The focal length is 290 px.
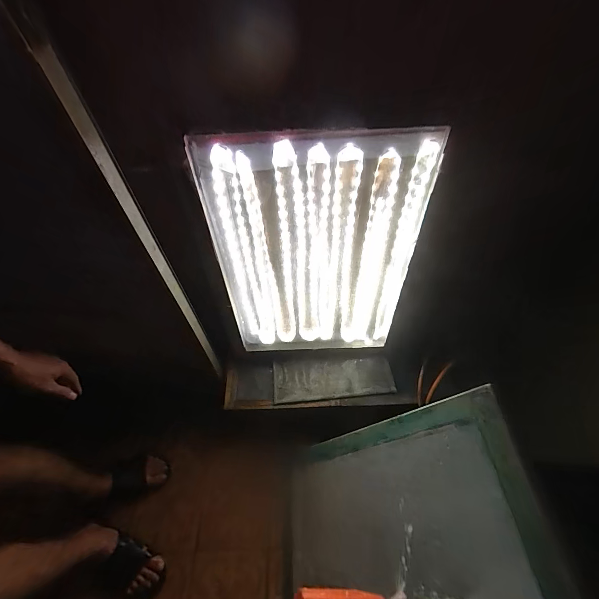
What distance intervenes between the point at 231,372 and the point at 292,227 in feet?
1.58

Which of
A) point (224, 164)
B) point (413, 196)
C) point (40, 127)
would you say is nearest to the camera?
point (40, 127)

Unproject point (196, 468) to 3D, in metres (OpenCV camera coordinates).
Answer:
(-0.321, 0.526, 0.912)

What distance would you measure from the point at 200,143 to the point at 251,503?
3.118 ft

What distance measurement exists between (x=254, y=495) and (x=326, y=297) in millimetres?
638

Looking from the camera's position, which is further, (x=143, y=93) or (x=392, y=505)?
(x=392, y=505)

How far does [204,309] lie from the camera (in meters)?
0.75

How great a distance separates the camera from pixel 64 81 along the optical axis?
33.2 cm

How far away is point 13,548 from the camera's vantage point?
1.834ft

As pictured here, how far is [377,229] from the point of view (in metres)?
0.63

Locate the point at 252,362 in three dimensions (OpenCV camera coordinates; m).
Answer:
(-0.153, 0.204, 0.958)

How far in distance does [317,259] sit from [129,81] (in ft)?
1.48

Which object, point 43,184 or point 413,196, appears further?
point 413,196

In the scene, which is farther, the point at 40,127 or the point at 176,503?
the point at 176,503

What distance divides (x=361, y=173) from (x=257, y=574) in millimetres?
1009

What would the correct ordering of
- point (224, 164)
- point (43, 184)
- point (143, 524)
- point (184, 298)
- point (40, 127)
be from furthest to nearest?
1. point (143, 524)
2. point (184, 298)
3. point (224, 164)
4. point (43, 184)
5. point (40, 127)

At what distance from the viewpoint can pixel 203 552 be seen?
2.637 feet

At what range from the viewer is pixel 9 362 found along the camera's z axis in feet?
1.47

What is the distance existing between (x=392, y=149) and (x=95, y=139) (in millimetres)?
457

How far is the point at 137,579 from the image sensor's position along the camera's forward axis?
730 mm

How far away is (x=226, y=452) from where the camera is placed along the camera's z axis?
936 millimetres

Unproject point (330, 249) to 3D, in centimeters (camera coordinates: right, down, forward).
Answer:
(7.0, -11.4, 66.7)

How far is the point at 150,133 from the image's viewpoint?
1.560 feet
